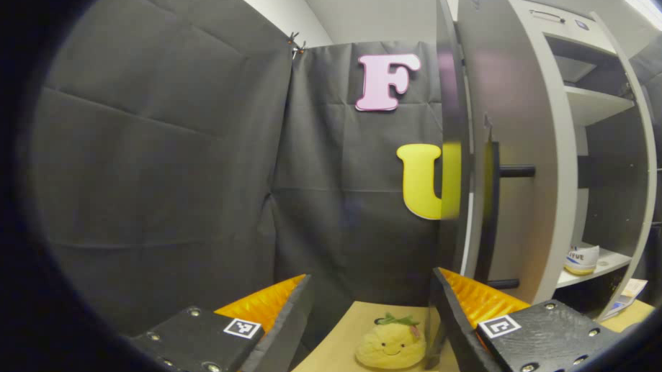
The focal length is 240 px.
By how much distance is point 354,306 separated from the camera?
0.867 meters

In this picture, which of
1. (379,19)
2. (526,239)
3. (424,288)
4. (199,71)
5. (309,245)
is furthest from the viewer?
(379,19)

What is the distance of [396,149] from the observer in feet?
2.964

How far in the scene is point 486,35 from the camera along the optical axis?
18.0 centimetres

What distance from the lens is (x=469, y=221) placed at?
336 mm

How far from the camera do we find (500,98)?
0.185 metres

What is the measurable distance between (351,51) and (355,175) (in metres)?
0.760

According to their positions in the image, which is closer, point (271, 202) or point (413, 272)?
point (413, 272)

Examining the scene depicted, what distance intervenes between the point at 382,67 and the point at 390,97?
7.75 inches

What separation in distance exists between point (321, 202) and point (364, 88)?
0.626 m

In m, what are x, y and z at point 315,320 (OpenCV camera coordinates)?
(-0.115, 0.779, 0.989)

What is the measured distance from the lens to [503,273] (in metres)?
0.161

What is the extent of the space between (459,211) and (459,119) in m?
0.180

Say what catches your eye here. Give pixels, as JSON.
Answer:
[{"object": "white shoe", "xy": [582, 258]}, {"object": "yellow plush toy", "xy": [391, 344]}]

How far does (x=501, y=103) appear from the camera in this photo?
0.186m

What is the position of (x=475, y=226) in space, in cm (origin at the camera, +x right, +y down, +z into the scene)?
(23.1, 8.3, 32.0)

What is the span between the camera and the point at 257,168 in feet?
3.096

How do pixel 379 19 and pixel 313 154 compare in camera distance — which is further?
pixel 379 19
